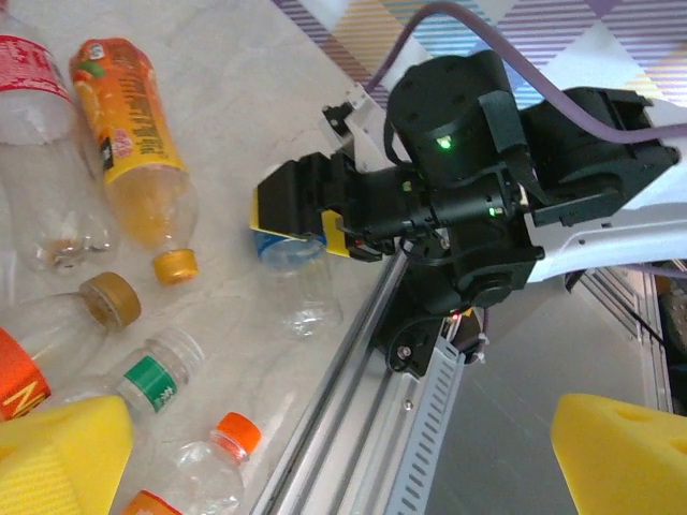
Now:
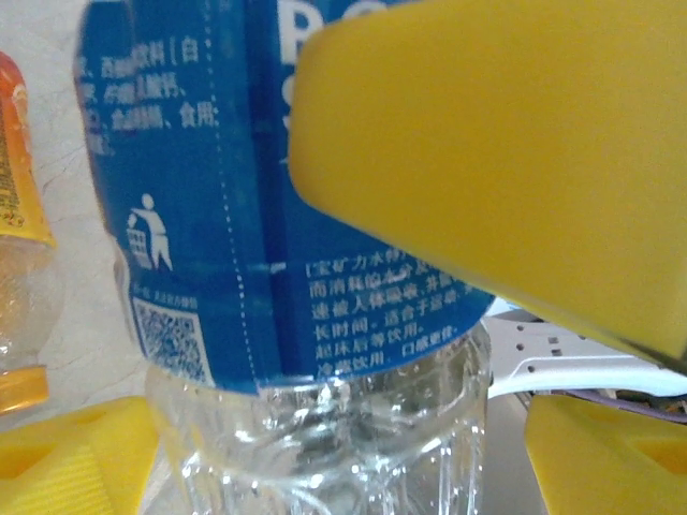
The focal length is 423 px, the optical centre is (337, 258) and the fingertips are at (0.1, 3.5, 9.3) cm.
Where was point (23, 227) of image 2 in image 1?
[168, 159]
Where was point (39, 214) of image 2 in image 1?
[175, 152]
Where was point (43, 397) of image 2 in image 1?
[194, 270]
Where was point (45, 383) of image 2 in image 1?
[194, 261]
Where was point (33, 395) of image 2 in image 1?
[188, 267]
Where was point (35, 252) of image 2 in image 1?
[179, 178]
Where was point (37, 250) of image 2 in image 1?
[179, 176]
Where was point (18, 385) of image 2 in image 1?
[180, 260]
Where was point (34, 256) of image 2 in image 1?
[179, 181]
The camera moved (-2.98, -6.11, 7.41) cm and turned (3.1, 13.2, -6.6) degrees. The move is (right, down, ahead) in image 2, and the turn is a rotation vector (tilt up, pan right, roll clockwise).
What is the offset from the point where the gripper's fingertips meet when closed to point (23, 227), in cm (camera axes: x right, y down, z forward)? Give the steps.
Same point in image 1: (168, 159)
Lens distortion: small
With the camera's turn undone = (168, 159) rotated by (-3.1, -13.2, 6.6) degrees = (58, 145)
Disparity in y = 145 - 227 = -82 px
Pixels from centre = 145 - 258 = -113 px
Depth = (focal length * move down - pixels from centre * move ahead) / disparity = (423 * (-6.11) - (-113) * 7.41) / (-82) = (-2584.53 - (-837.33)) / (-82) = -1747.2 / (-82) = 21.3 cm
Right of the camera ~ -16.1 cm
Down from the camera ~ -1.6 cm
From the fingertips = (right, down, depth) - fingertips = (-16.1, -1.6, 21.3) - (0.1, 3.5, 9.3) = (-16.2, -5.1, 12.0) cm
Between the fingers? no
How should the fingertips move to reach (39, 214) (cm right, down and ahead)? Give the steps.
Same point in image 1: (175, 152)
Lens distortion: small
With the camera's turn undone = (175, 152) rotated by (-3.1, -13.2, 6.6) degrees = (68, 139)
Disparity in y = 139 - 214 = -75 px
Pixels from centre = 139 - 258 = -119 px
Depth = (focal length * move down - pixels from centre * move ahead) / disparity = (423 * (-6.11) - (-119) * 7.41) / (-75) = (-2584.53 - (-881.79)) / (-75) = -1702.74 / (-75) = 22.7 cm
Right of the camera ~ -16.2 cm
Down from the camera ~ -2.4 cm
From the fingertips = (right, down, depth) - fingertips = (-16.2, -2.4, 22.7) - (0.1, 3.5, 9.3) = (-16.3, -5.9, 13.4) cm
Between the fingers? no
